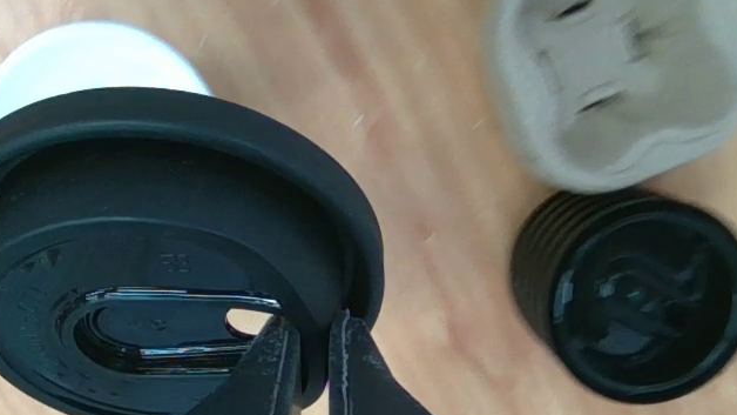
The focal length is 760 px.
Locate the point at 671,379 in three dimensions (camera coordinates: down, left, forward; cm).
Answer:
(7.4, -13.0, 33.3)

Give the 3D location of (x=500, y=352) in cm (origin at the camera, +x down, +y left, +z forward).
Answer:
(7.6, -6.9, 40.2)

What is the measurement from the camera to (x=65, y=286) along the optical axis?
131 mm

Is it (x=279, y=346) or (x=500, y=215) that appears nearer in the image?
(x=279, y=346)

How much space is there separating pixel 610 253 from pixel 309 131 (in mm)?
149

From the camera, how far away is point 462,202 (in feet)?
1.27

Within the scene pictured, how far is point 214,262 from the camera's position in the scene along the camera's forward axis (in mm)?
129

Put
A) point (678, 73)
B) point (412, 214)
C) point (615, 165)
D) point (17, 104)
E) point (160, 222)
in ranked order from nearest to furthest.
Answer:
point (160, 222), point (17, 104), point (615, 165), point (678, 73), point (412, 214)

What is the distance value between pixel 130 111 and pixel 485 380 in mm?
319

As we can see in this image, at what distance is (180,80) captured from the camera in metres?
0.27

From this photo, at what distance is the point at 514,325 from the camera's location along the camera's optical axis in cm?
40.1

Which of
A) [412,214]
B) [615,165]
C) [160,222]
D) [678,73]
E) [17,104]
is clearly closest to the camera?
[160,222]

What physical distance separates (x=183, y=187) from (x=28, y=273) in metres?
0.03

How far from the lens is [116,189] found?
0.12 m

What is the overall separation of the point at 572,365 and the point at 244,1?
0.22 meters

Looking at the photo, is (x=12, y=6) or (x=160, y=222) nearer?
(x=160, y=222)

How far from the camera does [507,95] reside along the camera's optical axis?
31.9 cm

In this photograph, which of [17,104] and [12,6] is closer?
[17,104]

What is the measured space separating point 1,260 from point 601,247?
25.9 centimetres

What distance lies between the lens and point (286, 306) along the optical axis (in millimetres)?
130

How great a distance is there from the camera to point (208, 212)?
121 mm

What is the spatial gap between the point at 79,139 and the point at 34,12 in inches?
10.19

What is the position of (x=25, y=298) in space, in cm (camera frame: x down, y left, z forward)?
(1.6, 6.2, 13.2)
